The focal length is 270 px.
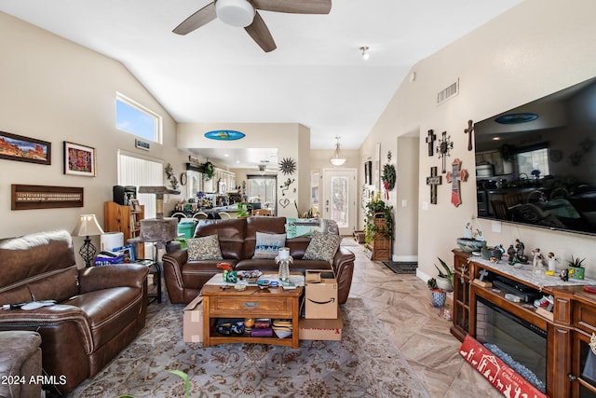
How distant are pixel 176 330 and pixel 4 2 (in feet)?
11.5

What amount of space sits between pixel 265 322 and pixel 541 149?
101 inches

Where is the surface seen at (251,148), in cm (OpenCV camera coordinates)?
(-105, -115, 610)

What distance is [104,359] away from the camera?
2.01 meters

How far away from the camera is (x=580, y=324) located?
1.49m

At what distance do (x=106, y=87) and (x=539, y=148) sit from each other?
505 centimetres

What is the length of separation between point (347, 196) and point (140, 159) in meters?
5.58

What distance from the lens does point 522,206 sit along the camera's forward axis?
2.13 m

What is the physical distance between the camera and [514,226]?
2.46 meters

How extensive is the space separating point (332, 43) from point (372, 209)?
332 cm

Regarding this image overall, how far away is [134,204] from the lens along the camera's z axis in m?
4.16

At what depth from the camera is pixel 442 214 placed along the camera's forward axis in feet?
11.8

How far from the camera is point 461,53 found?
319 cm

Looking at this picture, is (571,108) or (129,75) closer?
(571,108)

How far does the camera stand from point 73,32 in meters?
3.09

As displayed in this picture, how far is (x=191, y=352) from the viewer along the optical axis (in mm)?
2270

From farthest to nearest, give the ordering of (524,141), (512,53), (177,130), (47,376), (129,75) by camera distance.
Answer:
(177,130) → (129,75) → (512,53) → (524,141) → (47,376)

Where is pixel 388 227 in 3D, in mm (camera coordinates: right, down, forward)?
(1793, 570, 5273)

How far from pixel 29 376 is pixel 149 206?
3.95 meters

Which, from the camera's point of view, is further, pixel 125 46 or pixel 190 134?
pixel 190 134

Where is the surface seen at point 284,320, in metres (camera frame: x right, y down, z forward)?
(-0.12, 1.10, 2.43)

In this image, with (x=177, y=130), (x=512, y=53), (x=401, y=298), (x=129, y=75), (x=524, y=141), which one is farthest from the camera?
(x=177, y=130)

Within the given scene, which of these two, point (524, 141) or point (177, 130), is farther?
point (177, 130)
